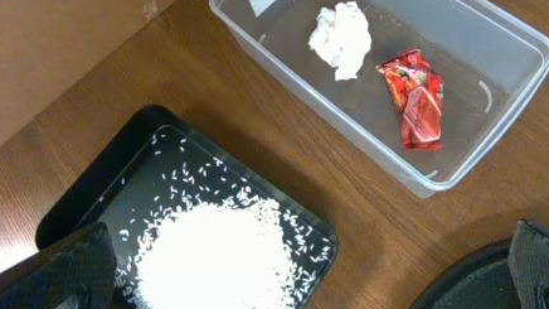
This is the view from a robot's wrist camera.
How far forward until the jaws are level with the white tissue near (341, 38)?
Around 39.5 cm
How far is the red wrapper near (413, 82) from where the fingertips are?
Around 36.5 cm
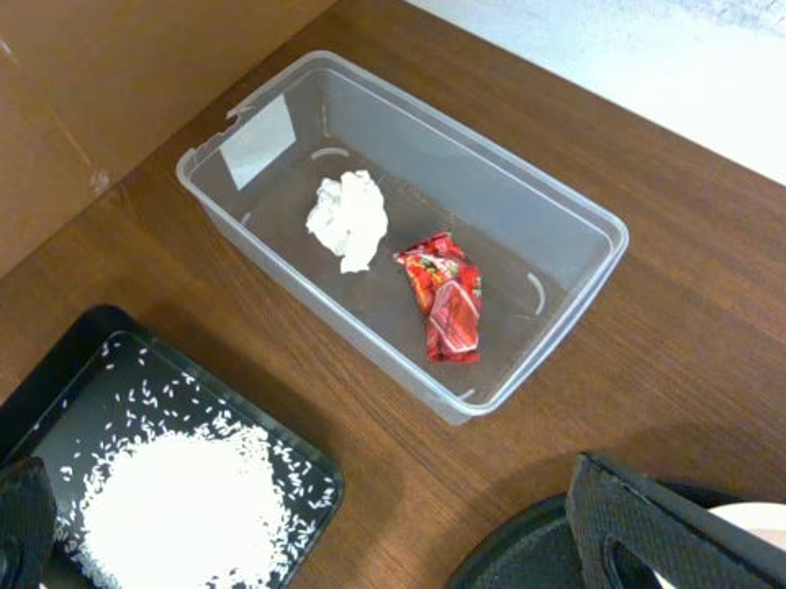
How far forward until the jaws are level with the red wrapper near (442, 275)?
Around 33.3 cm
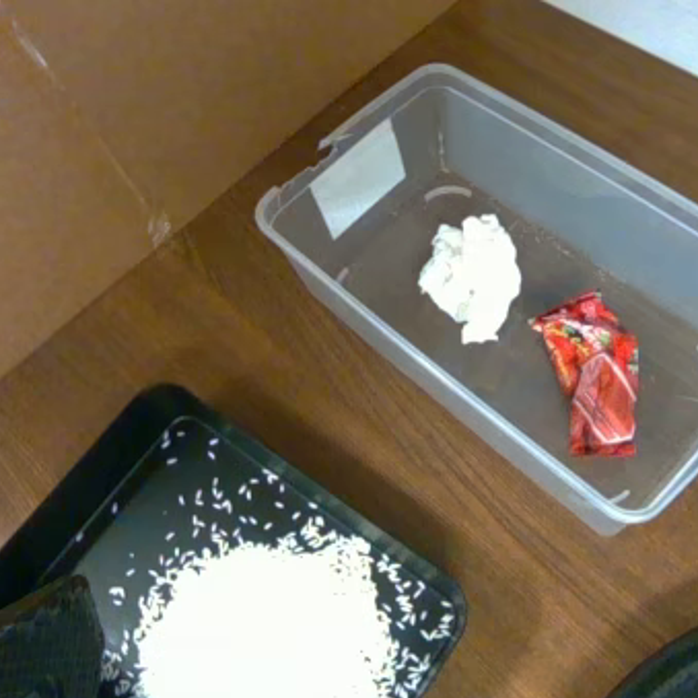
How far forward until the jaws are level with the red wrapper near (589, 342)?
Around 33.5 cm
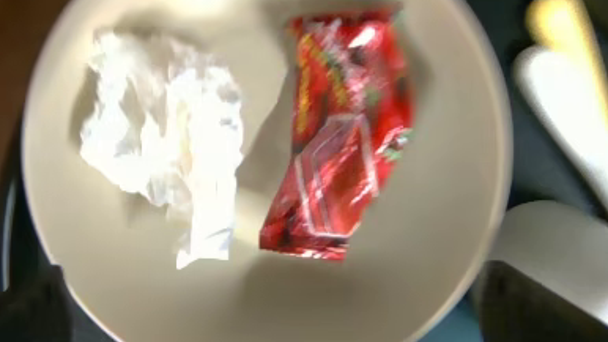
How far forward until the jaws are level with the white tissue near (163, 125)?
Around 13.7 cm
